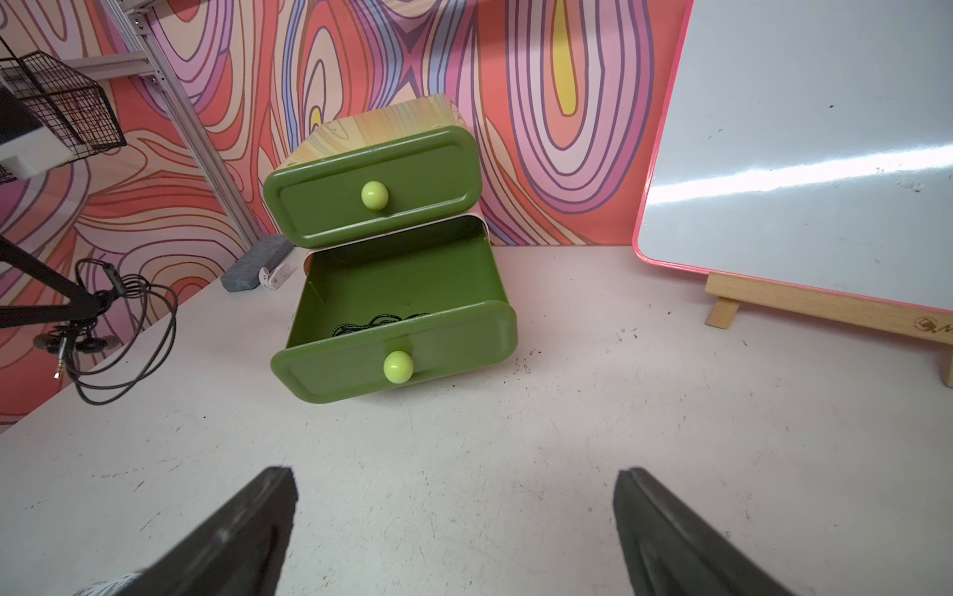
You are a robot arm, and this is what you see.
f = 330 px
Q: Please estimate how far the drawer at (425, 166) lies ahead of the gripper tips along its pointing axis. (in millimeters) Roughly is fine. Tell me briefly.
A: 270 mm from the fingertips.
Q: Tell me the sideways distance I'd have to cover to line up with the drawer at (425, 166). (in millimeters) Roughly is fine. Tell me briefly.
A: About 36 mm to the left, I think.
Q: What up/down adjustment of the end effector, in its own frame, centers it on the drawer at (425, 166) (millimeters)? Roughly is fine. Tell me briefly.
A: 50 mm up relative to the gripper axis.
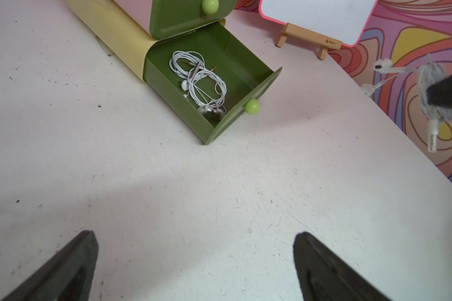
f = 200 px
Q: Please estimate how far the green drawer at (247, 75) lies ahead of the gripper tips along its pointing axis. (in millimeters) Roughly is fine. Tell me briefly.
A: 342 mm from the fingertips.
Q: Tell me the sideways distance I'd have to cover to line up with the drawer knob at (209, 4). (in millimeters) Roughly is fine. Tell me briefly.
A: About 13 mm to the right, I think.
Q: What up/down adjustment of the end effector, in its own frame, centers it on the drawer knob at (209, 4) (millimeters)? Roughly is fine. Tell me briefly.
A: 111 mm up relative to the gripper axis.
